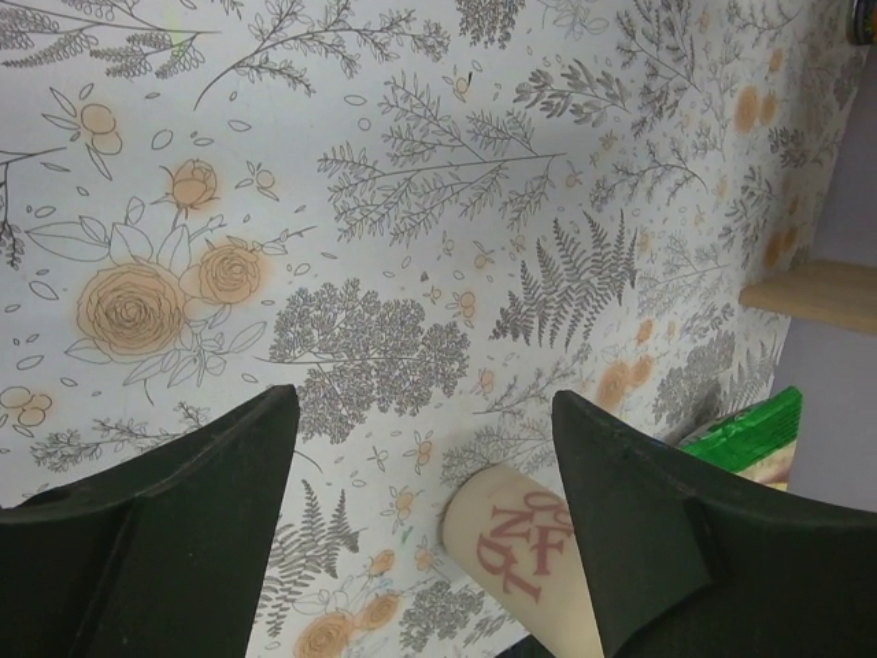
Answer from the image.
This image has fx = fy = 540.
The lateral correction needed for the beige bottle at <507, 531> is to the right.
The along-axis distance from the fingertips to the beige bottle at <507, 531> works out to 3.5 centimeters.
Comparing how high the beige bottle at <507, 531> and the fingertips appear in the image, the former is lower.
